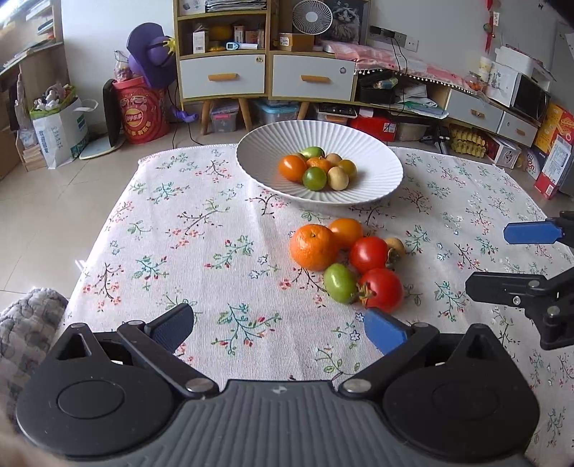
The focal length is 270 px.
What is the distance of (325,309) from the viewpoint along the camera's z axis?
0.703 feet

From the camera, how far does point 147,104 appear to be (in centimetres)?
100.7

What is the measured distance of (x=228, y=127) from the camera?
3.792 ft

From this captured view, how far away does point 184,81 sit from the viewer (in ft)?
3.00

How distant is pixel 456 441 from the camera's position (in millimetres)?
34

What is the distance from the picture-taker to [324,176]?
290 millimetres

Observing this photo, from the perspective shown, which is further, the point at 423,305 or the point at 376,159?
the point at 376,159

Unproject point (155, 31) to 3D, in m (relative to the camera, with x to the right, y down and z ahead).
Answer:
(-0.559, -0.967, 0.818)

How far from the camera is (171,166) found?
36.1 cm

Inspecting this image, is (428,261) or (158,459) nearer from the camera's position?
(158,459)

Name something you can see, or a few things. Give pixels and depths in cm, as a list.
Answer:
- flowered cloth (201, 230): 27.1 cm
- small orange tomato (346, 232): 24.3 cm
- white ribbed bowl (373, 144): 34.6 cm
- green fruit (340, 283): 20.7 cm
- red tomato (382, 289): 19.4 cm

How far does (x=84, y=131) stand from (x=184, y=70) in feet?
2.31

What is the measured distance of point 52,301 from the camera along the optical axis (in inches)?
7.63

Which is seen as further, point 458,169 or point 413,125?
point 413,125

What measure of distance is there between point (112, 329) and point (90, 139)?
1.51 metres

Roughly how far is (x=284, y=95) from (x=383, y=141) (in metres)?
0.55

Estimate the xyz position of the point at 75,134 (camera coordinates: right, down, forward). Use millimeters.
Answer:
(-1061, -582, 1003)

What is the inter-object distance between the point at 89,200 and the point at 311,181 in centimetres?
95.3
